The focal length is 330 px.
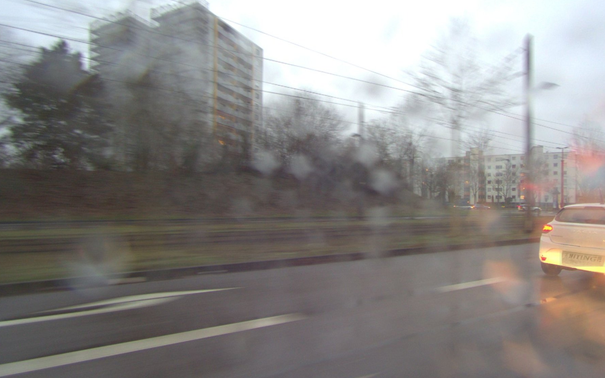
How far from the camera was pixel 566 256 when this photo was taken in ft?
18.2

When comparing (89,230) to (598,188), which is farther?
(89,230)

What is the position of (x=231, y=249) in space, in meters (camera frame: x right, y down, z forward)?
(-1.68, 1.37, 7.92)

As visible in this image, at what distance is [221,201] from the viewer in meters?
30.8

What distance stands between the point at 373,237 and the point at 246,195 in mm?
24688

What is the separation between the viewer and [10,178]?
25950mm

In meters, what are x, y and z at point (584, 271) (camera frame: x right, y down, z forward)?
(4.67, 1.30, 5.36)

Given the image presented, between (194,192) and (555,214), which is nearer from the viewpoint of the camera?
(555,214)

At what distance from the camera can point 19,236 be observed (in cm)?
972

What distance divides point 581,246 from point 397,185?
154 ft

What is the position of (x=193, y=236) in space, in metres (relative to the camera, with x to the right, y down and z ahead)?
(-3.28, 1.39, 10.18)

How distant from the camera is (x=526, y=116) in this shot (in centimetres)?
1430

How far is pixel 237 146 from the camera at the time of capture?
136 feet

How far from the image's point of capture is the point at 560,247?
18.6ft

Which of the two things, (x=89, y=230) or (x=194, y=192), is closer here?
(x=89, y=230)

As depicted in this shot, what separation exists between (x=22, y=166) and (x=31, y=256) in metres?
27.8

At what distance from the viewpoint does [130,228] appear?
12811 millimetres

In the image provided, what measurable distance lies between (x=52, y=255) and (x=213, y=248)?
3143 mm

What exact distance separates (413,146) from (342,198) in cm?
1458

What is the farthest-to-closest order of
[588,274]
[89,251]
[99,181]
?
[99,181] > [89,251] > [588,274]

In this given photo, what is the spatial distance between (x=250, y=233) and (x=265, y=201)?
2270cm

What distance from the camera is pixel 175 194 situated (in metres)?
29.5

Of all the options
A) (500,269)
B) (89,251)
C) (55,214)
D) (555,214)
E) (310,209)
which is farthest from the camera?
(310,209)
